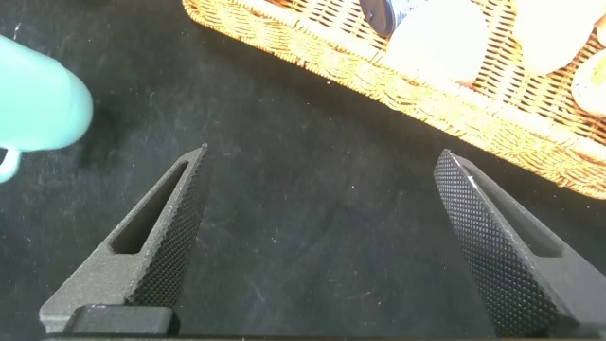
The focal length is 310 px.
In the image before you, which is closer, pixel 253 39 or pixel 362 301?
pixel 362 301

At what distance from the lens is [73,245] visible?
0.261 meters

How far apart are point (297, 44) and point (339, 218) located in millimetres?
137

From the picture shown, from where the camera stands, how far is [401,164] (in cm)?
24.8

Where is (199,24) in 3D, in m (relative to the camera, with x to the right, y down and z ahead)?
(-0.092, -0.136, 0.277)

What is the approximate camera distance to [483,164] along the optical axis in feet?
0.800

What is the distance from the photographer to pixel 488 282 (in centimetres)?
8.9

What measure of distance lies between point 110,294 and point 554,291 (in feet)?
0.322

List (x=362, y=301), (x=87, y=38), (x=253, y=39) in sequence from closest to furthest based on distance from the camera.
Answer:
1. (x=362, y=301)
2. (x=253, y=39)
3. (x=87, y=38)

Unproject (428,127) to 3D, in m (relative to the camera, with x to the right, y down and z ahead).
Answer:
(0.104, -0.038, 0.251)

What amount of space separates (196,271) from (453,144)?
23.2 cm

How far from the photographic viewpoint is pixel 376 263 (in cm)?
24.0

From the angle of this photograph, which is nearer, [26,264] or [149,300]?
[149,300]

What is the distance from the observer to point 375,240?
0.794 feet

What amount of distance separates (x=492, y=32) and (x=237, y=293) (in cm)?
29.6

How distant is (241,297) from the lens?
0.244 meters

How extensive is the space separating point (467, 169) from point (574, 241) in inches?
7.95

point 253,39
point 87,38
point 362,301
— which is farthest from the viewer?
point 87,38

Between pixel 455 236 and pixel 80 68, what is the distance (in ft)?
1.172

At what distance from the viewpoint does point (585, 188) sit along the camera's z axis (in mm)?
227

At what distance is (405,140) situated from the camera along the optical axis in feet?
0.822

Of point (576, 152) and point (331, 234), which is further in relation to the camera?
point (331, 234)

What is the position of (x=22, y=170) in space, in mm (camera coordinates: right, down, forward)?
(-251, -3, 273)
